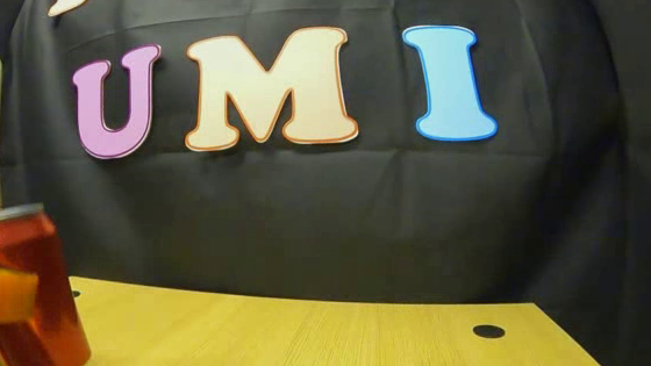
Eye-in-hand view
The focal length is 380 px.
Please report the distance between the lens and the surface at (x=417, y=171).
27.1 inches
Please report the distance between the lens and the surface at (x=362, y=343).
18.4 inches
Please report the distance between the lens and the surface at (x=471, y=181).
26.5 inches
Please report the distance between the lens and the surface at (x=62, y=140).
32.6 inches
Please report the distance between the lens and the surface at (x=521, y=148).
25.9 inches
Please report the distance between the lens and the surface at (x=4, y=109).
32.5 inches
